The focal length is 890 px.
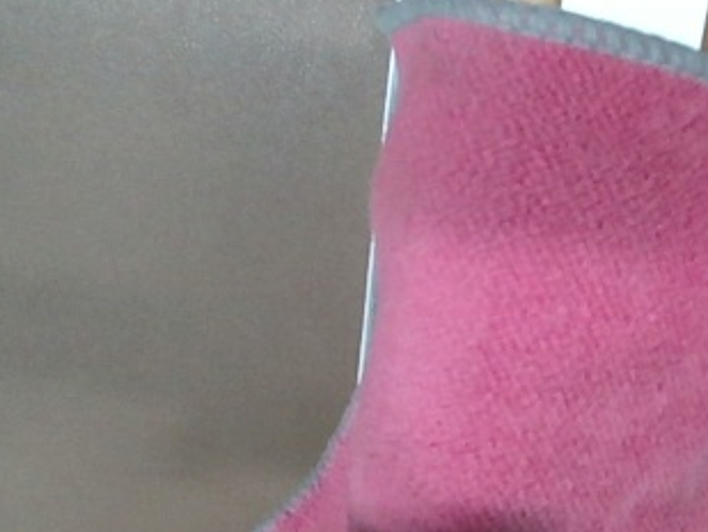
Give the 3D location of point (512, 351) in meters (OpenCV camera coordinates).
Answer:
(0.026, 0.014, 0.141)

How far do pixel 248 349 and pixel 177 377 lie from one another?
0.027 metres

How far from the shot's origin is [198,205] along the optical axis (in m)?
0.290

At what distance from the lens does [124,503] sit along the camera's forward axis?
32.0 centimetres

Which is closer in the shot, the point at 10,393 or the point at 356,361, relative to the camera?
the point at 356,361

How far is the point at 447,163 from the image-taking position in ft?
0.461

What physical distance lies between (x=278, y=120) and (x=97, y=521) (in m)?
0.157

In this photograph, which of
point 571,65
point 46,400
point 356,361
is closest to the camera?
point 571,65

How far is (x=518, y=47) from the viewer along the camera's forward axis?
133 millimetres

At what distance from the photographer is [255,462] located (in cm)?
30.7

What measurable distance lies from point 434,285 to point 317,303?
0.488ft

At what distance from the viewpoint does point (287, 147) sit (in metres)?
0.280

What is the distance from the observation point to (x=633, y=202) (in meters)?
0.136

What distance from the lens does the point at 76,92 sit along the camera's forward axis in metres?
0.289

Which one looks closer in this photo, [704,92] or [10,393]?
[704,92]

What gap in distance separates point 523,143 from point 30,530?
26.5 cm

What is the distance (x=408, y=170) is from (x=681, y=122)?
1.74 inches

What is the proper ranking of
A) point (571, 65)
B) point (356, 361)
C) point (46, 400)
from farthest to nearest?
point (46, 400)
point (356, 361)
point (571, 65)

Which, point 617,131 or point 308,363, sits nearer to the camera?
point 617,131

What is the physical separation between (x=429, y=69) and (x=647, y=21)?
128 mm

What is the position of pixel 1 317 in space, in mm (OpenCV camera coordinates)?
(-116, 17, 312)

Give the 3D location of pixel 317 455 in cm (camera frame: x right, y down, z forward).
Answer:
(-1.2, 6.4, 30.3)

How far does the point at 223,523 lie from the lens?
31.5 cm
